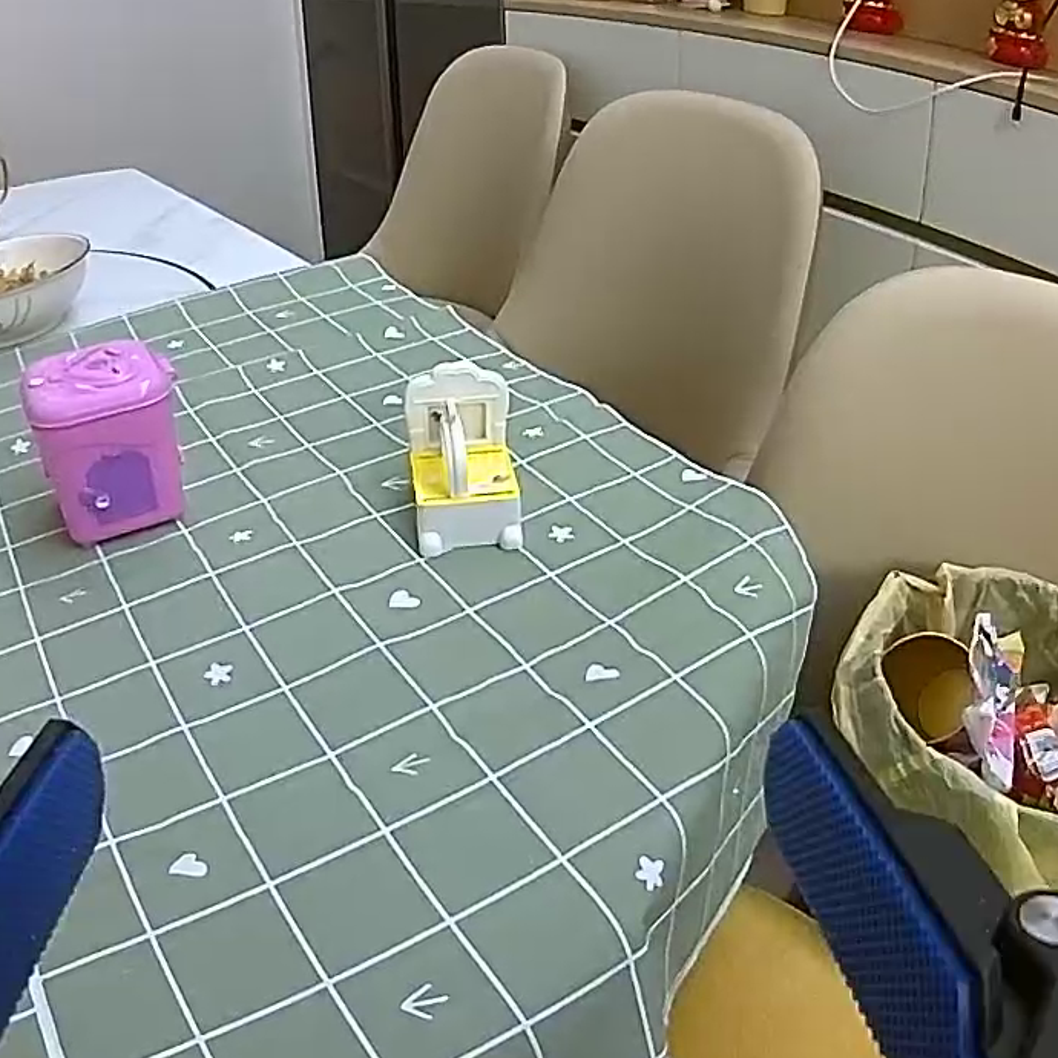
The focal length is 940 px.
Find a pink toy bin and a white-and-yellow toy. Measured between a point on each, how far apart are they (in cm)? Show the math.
Pink toy bin: pixel (101, 405), depth ≈ 46.7 cm
White-and-yellow toy: pixel (468, 502), depth ≈ 48.9 cm
Gap across the image ≈ 19.6 cm
Depth gap = 48.9 - 46.7 = 2.2 cm
Distance = √(gap across the image² + depth gap²) = √(19.6² + 2.2²) = 19.7 cm
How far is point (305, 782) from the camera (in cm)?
37.1
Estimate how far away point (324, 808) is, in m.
0.359
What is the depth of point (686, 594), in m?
0.454
